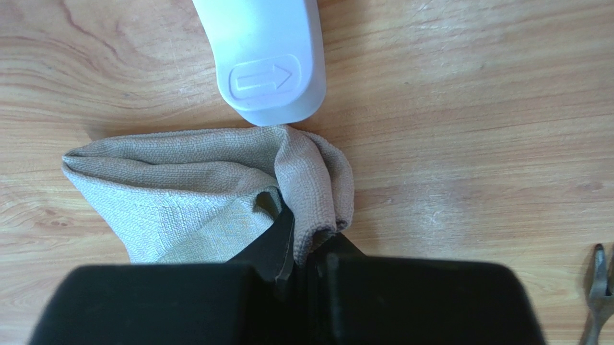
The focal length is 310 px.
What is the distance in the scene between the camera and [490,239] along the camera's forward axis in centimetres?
15.7

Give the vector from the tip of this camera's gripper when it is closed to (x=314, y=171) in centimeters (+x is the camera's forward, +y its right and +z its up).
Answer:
(-3.7, 0.5, 1.7)

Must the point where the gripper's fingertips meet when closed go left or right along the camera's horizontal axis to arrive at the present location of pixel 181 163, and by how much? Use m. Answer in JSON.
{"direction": "left", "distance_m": 0.054}

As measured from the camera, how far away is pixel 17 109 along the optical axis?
0.133m

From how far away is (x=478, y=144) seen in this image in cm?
12.1

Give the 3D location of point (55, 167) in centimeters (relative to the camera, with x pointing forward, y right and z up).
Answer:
(15.5, -12.6, 0.2)

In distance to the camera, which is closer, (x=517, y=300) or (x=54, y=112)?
(x=517, y=300)

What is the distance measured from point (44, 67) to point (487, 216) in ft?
0.653

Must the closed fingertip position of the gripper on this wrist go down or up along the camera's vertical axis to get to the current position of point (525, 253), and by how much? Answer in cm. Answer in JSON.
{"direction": "down", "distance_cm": 2.6}

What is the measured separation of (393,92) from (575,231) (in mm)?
119

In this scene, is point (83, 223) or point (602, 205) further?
point (83, 223)

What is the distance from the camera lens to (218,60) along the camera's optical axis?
86 millimetres

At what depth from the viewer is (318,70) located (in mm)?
84

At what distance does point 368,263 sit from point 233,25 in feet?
0.234

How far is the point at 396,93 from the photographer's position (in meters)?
0.110

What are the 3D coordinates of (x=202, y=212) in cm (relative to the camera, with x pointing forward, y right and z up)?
(14.1, -4.6, -1.9)

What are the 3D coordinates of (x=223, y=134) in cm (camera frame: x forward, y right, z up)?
(12.8, -3.3, 1.5)

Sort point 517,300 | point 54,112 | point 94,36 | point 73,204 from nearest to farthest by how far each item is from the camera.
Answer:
point 517,300
point 94,36
point 54,112
point 73,204

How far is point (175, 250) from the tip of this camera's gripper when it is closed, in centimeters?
7.1

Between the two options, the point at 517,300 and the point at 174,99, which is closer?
the point at 517,300

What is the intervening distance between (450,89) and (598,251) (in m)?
0.125

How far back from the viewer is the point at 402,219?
0.154m

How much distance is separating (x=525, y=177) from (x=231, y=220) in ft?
0.431

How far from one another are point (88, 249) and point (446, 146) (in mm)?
227

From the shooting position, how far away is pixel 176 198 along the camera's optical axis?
134 millimetres

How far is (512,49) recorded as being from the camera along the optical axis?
0.096 meters

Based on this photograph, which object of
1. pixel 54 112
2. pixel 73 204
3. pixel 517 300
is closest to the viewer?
pixel 517 300
